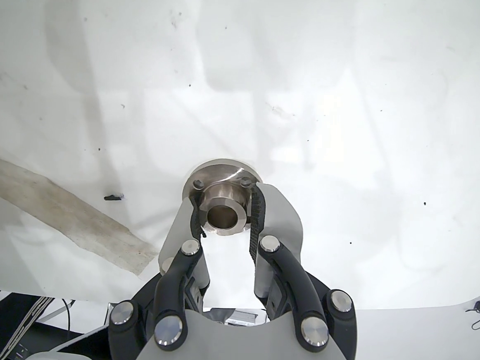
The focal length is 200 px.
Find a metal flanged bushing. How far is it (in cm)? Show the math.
Pixel: (224, 215)
Opposite edges: (209, 231), (228, 160)
Apparent size = sqrt((228 - 209)^2 + (231 - 160)^2) = 73 px
Physical size: about 4.3 cm
Distance from the camera = focal length * physical size / apparent size = 200 * 4.3 / 73 = 11.8 cm
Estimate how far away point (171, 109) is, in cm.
11.1
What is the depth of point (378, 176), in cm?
13.0
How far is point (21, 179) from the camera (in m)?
0.14
